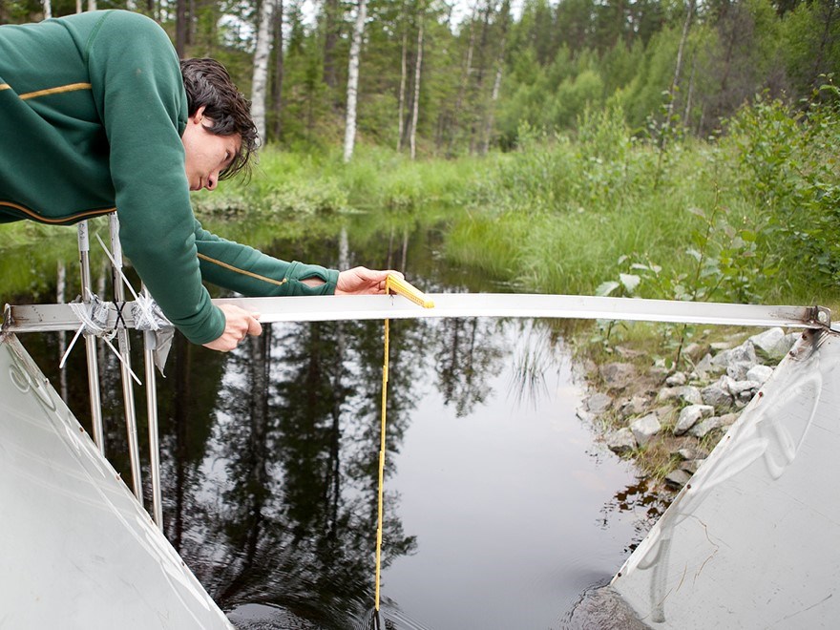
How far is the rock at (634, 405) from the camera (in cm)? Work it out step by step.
Edges: (622, 415), (647, 398)
True size ≈ 17.3 cm
Apparent size = √((647 - 622)² + (415 - 398)²) = 30 px
Focal length ≈ 660 px
Depth = focal length × true size / apparent size = 660 × 17.3 / 30 = 380.6 cm
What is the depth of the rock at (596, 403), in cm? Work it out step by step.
Edges: (583, 403), (612, 403)
True size ≈ 17.1 cm
Apparent size = 612 - 583 = 29 px
Depth = focal length × true size / apparent size = 660 × 17.1 / 29 = 389.2 cm
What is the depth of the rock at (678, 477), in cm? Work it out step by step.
Edges: (667, 473), (686, 483)
True size ≈ 10.2 cm
Apparent size = √((686 - 667)² + (483 - 473)²) = 21 px
Depth = focal length × true size / apparent size = 660 × 10.2 / 21 = 320.6 cm
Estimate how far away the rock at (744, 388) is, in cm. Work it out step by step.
Edges: (728, 385), (760, 386)
True size ≈ 15.8 cm
Apparent size = √((760 - 728)² + (386 - 385)²) = 32 px
Depth = focal length × true size / apparent size = 660 × 15.8 / 32 = 325.9 cm
